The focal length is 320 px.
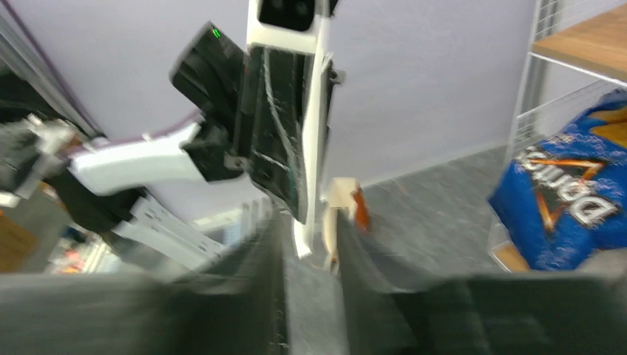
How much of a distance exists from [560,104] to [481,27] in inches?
10.18

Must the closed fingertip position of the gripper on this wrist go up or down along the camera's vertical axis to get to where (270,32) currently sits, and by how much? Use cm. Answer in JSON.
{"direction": "up", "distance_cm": 12.2}

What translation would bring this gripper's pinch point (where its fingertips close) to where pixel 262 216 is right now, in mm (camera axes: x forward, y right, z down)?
(724, -133, 87)

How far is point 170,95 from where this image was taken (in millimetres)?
672

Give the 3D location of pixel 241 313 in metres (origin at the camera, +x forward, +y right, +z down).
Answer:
(0.056, -0.013, 0.024)

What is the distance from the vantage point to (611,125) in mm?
373

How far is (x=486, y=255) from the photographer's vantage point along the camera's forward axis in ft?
2.031

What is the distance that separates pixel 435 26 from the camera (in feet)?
2.182

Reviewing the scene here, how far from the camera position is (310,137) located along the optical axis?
21.3 cm

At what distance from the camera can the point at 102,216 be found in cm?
45.1

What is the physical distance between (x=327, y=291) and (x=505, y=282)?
0.666 metres

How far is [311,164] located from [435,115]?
0.693m

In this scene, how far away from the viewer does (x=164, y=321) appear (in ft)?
0.115

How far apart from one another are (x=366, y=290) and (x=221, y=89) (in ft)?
0.930

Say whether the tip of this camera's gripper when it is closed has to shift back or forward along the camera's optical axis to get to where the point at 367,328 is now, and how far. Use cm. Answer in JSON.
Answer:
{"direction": "back", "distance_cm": 9.3}

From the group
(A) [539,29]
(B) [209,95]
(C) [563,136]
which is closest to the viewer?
(B) [209,95]

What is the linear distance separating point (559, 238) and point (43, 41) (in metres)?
0.870

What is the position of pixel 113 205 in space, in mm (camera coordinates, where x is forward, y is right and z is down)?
(458, -288, 39)

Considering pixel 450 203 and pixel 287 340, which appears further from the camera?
pixel 450 203

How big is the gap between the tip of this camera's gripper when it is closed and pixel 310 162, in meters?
0.060

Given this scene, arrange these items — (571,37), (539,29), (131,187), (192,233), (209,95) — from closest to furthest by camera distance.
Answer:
(209,95), (571,37), (131,187), (192,233), (539,29)

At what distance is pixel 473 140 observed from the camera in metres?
0.864

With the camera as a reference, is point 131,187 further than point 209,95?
Yes

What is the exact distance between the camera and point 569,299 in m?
0.032

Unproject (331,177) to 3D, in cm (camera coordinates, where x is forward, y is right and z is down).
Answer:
(89.6, 5.4, -0.3)

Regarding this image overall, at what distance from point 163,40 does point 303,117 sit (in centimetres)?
52.2

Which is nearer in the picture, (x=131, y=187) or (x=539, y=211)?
(x=539, y=211)
